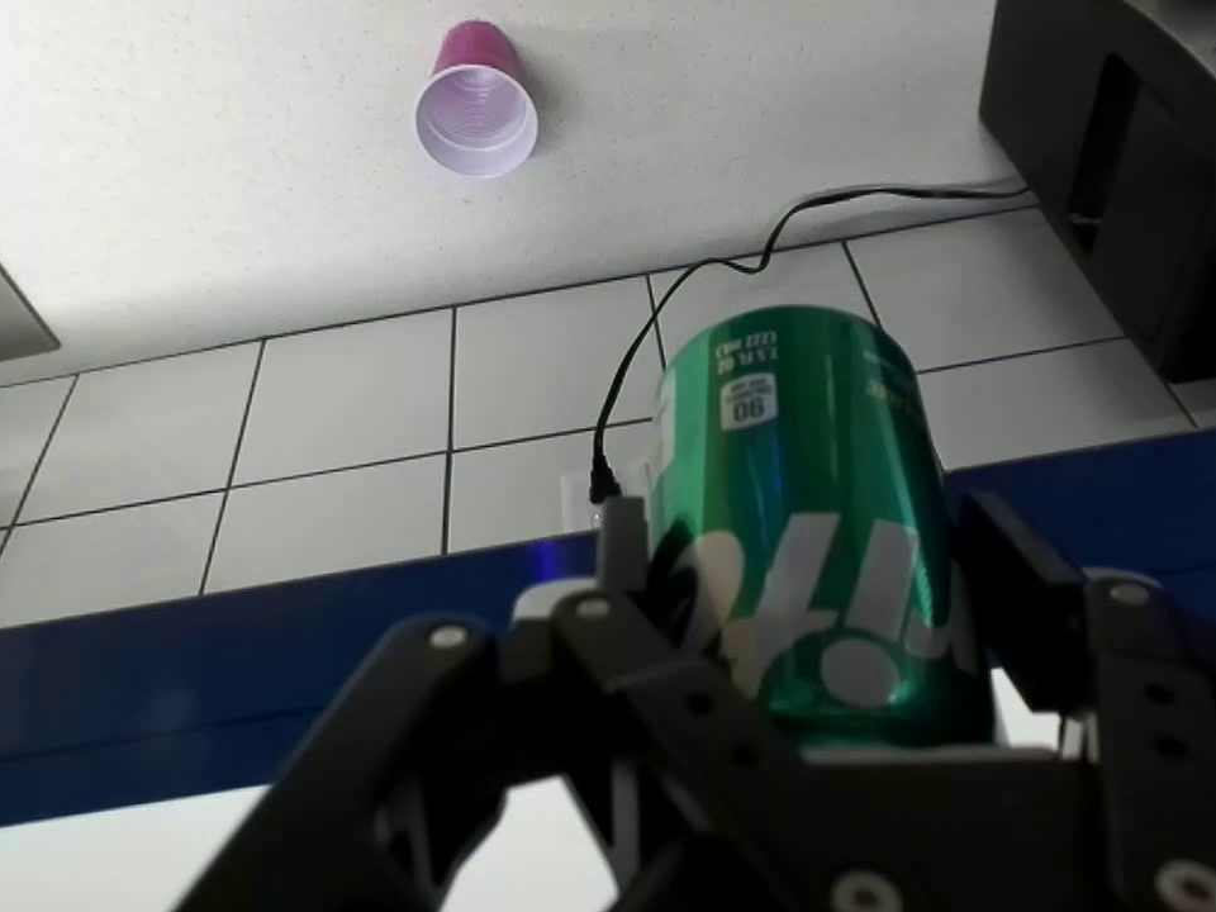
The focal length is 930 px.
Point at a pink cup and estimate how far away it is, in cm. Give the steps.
Location: (478, 112)
Edges: (416, 123), (521, 83)
Apparent size = √((521 − 416)² + (123 − 83)²) = 112 px
Physical size ≈ 8.9 cm
Depth = focal length × physical size ÷ apparent size = 930 × 8.9 ÷ 112 = 73.9 cm
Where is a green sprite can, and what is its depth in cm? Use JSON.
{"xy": [804, 578], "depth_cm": 13.5}
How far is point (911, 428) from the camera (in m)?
0.162
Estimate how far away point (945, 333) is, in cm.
84.3
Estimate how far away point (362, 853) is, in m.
0.084
